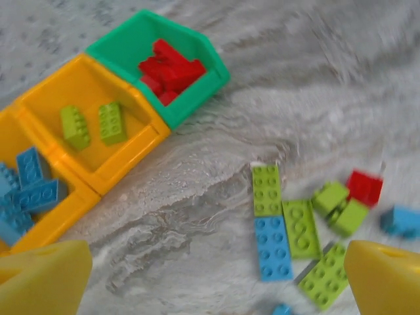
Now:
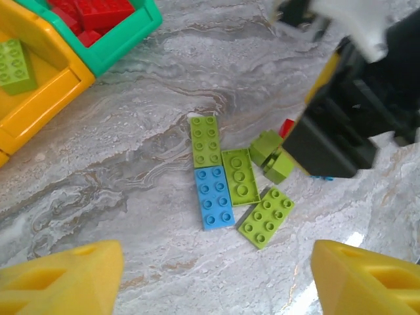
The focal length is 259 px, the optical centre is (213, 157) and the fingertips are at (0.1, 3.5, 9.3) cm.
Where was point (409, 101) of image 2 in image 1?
out of view
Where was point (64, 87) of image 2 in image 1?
[146, 140]
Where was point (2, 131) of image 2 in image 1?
[98, 176]
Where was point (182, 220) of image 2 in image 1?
[241, 268]
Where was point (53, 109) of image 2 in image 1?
[136, 158]
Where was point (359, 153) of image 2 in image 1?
out of view
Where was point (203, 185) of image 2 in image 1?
[262, 235]
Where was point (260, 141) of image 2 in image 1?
[324, 192]
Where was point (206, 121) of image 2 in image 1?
[268, 170]
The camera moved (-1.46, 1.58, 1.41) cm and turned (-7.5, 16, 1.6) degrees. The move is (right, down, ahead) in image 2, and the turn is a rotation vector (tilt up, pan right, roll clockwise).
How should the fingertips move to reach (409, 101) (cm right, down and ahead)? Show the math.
Same point in image 1: out of view, so can't triangulate
Estimated depth ≈ 15.5 cm
Right of the camera ≈ 11.9 cm
Down from the camera ≈ -3.4 cm
From the fingertips = (right, down, depth) - fingertips = (11.9, -3.4, 15.5) - (0.1, 3.5, 9.3) = (11.8, -6.9, 6.2) cm
Between the fingers? no
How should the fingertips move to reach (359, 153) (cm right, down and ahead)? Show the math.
Same point in image 1: out of view, so can't triangulate
Estimated depth ≈ 16.9 cm
Right of the camera ≈ 9.7 cm
Down from the camera ≈ -0.3 cm
From the fingertips = (right, down, depth) - fingertips = (9.7, -0.3, 16.9) - (0.1, 3.5, 9.3) = (9.6, -3.8, 7.6) cm
Between the fingers? no
